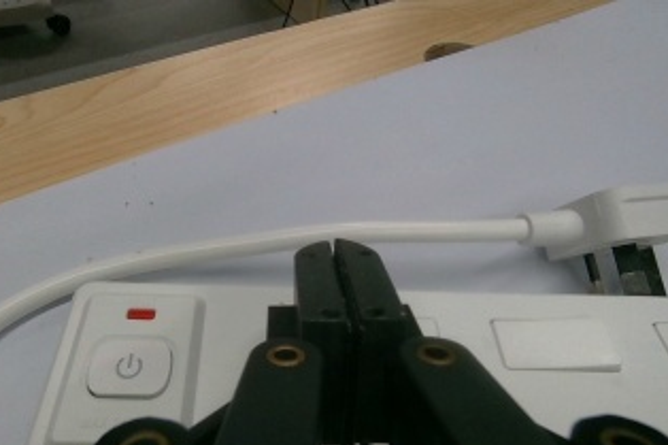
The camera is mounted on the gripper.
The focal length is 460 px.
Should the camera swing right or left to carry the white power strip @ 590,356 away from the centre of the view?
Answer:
left
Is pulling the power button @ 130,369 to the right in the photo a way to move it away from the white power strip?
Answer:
no
